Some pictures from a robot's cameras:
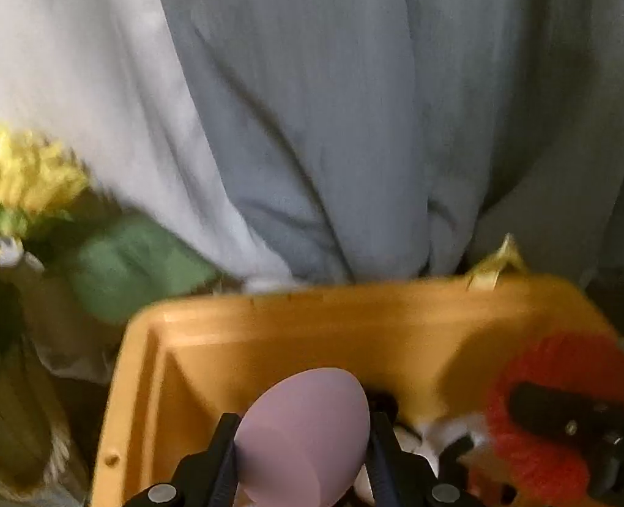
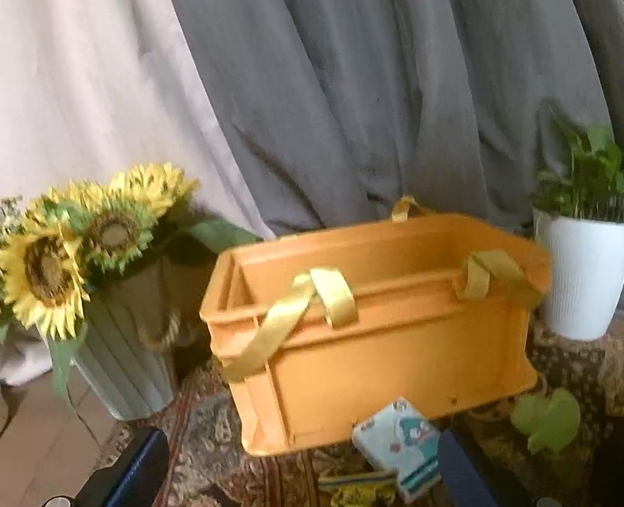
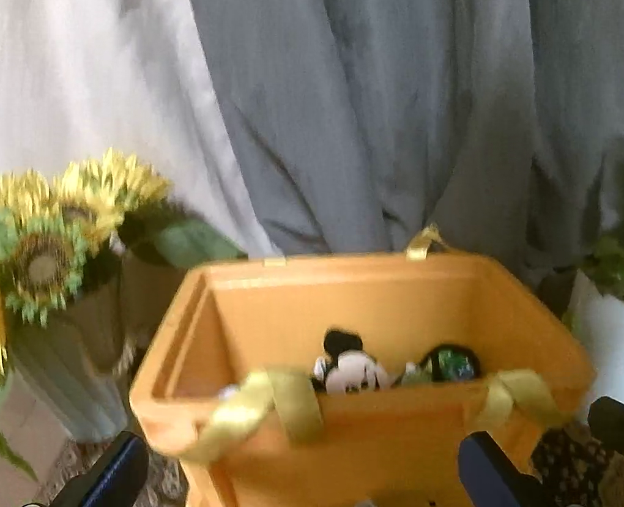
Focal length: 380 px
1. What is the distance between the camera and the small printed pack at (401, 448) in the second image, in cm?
24.2 centimetres
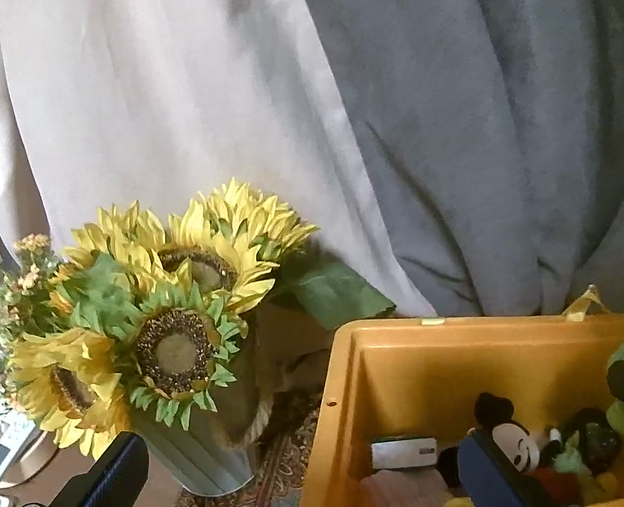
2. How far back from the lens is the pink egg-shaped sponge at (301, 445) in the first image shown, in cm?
8.5 centimetres
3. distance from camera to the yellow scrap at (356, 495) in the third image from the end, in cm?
21.8 centimetres
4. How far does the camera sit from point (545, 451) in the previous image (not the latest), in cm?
27.6 centimetres
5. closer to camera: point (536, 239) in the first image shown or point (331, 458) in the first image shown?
point (331, 458) in the first image shown
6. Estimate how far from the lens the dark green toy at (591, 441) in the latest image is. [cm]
22.4 centimetres
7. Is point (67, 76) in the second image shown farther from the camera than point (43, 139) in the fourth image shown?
yes
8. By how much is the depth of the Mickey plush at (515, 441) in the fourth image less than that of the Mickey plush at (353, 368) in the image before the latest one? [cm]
6.8 centimetres
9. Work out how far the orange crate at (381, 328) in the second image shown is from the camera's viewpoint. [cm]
27.3 centimetres
